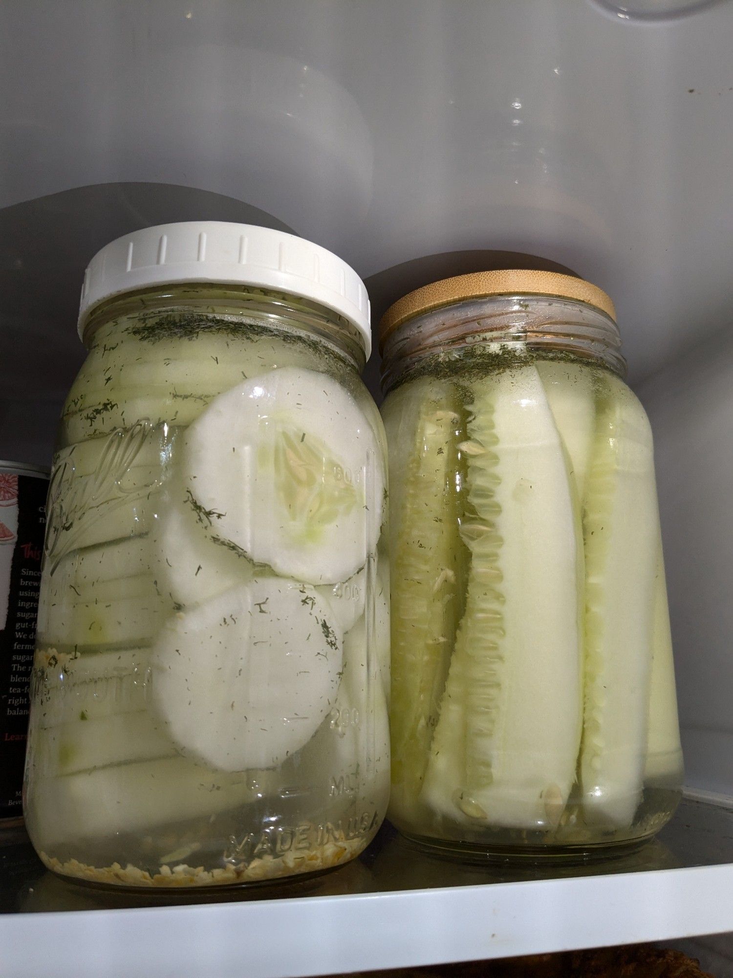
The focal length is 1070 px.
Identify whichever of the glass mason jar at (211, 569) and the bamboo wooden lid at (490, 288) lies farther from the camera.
The bamboo wooden lid.

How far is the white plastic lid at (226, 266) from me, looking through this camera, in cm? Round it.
Approx. 31 cm.

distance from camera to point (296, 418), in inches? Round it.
Approx. 12 in.

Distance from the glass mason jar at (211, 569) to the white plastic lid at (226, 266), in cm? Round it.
Approx. 9 cm.

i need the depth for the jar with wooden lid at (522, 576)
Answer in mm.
Approx. 327 mm.

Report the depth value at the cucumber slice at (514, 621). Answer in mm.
Approx. 324 mm.

